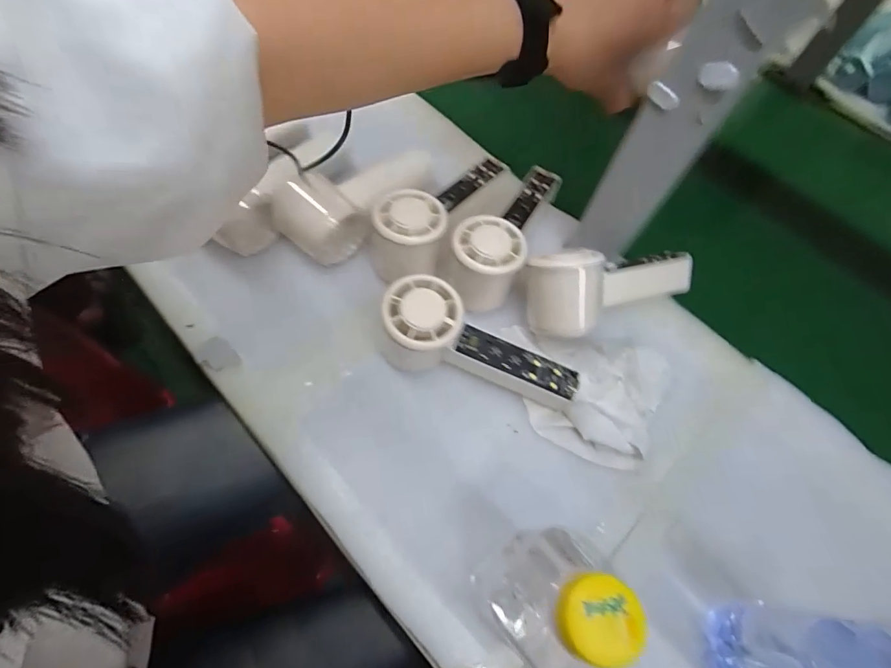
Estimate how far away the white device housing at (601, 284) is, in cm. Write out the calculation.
Edge pixels: (524, 282), (691, 282)
Actual size ~ 13.2 cm
Apparent size = 691 - 524 = 167 px
Focal length ~ 440 px
Distance from the camera = focal length * actual size / apparent size = 440 * 13.2 / 167 = 34.8 cm
